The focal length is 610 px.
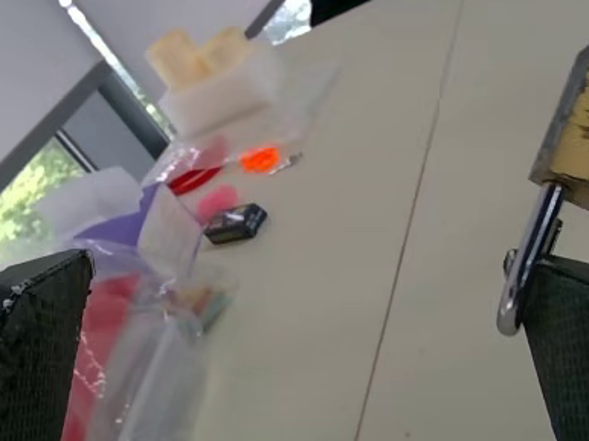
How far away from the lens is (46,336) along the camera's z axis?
0.252 feet

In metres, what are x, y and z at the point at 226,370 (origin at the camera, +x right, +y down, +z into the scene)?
(-0.040, 0.089, 0.356)

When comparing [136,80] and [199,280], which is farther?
[136,80]

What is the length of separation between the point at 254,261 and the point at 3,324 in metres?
0.36

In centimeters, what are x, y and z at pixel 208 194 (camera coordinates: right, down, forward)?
(-7.6, -2.2, 53.1)

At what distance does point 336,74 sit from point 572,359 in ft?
1.82

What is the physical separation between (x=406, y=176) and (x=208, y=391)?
190mm

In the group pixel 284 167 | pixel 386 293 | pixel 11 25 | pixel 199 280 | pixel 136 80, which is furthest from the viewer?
pixel 136 80

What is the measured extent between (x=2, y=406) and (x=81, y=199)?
415mm

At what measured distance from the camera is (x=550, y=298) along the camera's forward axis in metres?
0.09

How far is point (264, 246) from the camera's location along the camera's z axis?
0.44 meters

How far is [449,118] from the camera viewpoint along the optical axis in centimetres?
43.7

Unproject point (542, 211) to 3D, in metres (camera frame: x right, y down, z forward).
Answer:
(0.038, -0.001, 0.095)

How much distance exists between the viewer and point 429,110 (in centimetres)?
45.9

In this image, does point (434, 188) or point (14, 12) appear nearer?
point (434, 188)

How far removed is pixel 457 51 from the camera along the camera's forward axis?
1.674ft

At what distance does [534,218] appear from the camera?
0.315ft

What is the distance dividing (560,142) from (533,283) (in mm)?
22

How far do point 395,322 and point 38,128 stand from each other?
0.65m

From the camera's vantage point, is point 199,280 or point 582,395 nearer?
point 582,395

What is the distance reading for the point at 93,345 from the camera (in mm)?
345

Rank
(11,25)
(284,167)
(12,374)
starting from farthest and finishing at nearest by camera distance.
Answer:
1. (11,25)
2. (284,167)
3. (12,374)

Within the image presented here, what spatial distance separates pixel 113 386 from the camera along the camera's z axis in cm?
32.0
